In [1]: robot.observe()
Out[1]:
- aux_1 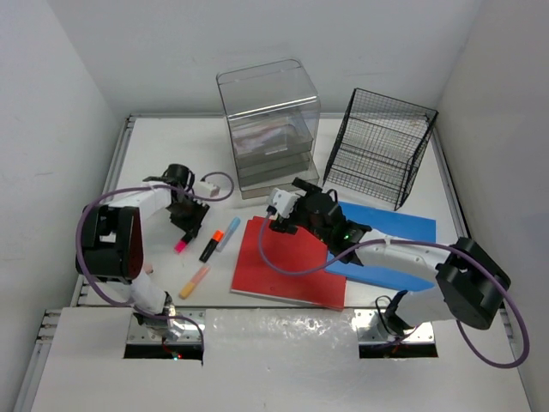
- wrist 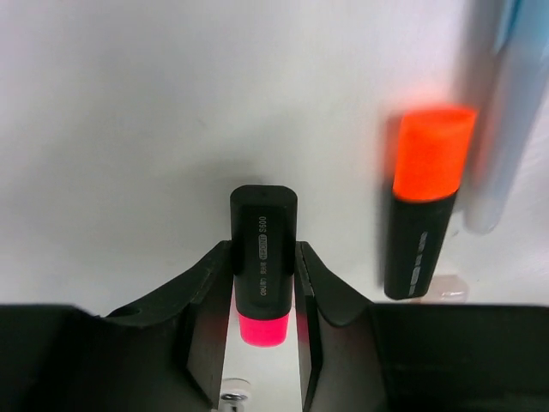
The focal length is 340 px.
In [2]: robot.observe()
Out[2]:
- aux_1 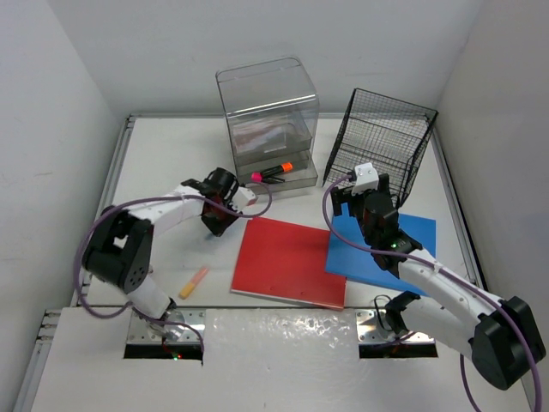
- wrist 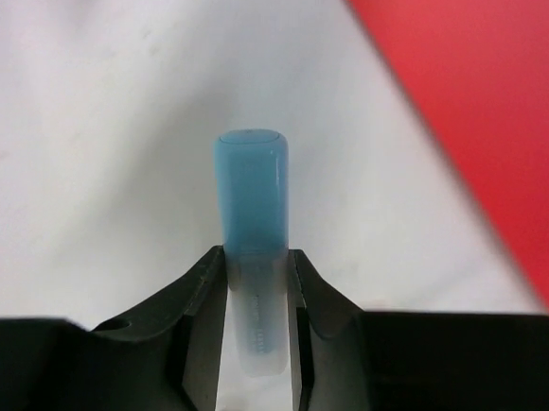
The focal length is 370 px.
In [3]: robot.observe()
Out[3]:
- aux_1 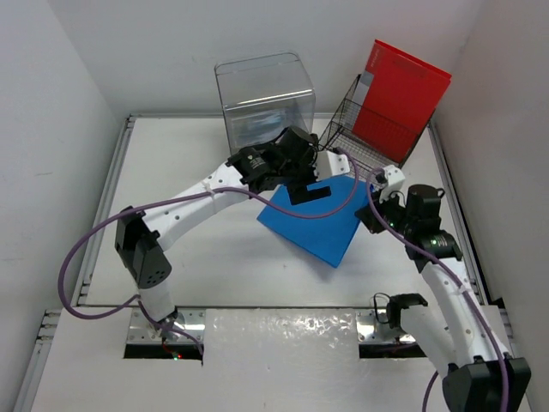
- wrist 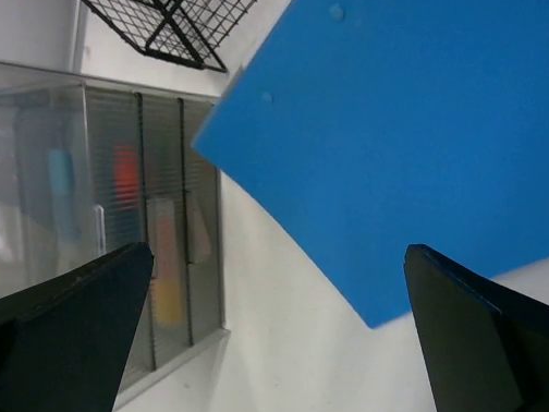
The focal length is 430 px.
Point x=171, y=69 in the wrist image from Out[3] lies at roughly 46.0 cm from the camera.
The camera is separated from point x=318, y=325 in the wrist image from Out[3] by 41.1 cm.
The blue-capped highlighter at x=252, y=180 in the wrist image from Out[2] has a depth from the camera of 12.1 cm.
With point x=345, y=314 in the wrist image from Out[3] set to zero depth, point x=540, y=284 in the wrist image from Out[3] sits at -8.2 cm.
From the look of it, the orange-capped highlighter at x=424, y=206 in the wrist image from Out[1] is 13.5 cm from the camera.
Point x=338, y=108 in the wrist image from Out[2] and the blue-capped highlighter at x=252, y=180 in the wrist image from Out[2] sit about 5.1 cm from each other.
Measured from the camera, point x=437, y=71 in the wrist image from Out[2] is 13.4 cm away.
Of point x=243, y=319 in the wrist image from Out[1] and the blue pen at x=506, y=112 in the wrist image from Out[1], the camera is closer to the blue pen at x=506, y=112 in the wrist image from Out[1].
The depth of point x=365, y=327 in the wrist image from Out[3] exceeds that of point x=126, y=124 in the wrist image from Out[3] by 5.6 cm.
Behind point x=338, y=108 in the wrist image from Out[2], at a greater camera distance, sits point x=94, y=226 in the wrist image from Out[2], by 4.7 cm.
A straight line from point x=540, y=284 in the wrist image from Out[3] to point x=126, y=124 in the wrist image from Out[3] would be 34.0 cm long.
